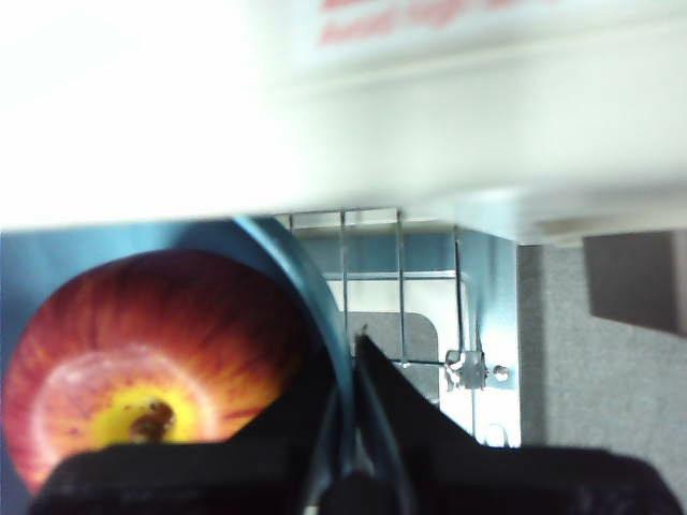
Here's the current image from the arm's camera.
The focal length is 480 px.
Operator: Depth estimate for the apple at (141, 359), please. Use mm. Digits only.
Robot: 105
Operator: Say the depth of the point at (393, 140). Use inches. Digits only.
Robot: 2.4
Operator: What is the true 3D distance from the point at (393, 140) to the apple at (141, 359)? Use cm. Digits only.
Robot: 7.6
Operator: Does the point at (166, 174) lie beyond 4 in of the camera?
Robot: No
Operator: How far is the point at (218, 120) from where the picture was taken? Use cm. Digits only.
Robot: 6.4
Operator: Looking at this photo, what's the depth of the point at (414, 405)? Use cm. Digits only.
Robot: 9.2
